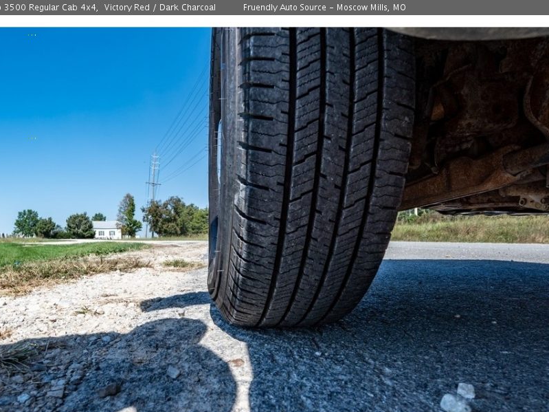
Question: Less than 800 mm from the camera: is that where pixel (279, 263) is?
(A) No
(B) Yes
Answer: (B) Yes

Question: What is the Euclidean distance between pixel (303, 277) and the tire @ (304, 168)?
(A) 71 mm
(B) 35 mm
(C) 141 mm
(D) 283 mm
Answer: (C) 141 mm

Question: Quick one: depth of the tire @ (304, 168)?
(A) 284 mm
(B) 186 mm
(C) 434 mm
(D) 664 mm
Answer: (C) 434 mm

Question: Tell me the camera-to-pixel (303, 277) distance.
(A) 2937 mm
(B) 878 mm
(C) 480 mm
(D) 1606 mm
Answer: (C) 480 mm

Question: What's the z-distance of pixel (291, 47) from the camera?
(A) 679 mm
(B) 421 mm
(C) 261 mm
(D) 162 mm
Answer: (B) 421 mm

